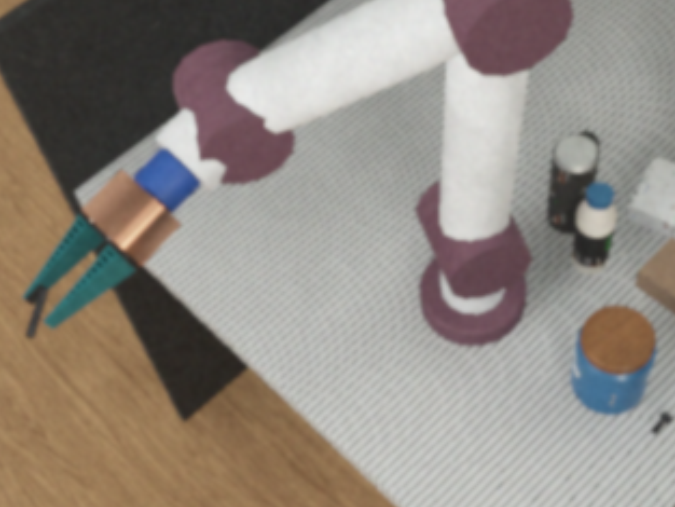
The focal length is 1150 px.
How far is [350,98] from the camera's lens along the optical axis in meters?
1.03

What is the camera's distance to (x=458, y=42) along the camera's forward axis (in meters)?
0.92

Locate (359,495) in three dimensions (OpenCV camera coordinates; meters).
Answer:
(0.037, 0.419, 1.986)

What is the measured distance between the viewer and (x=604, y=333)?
3.922 feet

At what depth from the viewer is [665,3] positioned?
1.58 m

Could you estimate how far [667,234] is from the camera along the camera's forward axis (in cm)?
137.9

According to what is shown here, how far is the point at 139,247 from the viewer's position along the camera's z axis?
1.09m

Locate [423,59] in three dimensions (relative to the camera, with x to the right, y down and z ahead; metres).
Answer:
(0.073, -0.164, 0.975)

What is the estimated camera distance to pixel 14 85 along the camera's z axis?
1324mm

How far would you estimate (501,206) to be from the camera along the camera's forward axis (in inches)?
45.14

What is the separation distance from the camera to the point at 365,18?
38.88 inches

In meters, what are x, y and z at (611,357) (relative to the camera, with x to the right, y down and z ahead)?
(0.283, 0.107, 1.180)
